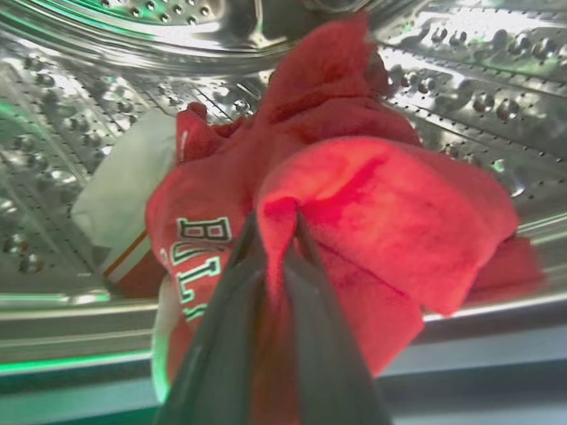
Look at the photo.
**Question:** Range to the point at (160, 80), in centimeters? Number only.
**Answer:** 30.8

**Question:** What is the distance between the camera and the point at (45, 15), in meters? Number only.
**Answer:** 0.249

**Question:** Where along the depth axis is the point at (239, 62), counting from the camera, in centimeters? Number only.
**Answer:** 34.0

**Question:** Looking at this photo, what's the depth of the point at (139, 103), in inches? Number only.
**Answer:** 11.3

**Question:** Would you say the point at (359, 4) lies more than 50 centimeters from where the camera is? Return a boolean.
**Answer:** False

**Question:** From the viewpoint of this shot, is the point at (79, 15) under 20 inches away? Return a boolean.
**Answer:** True

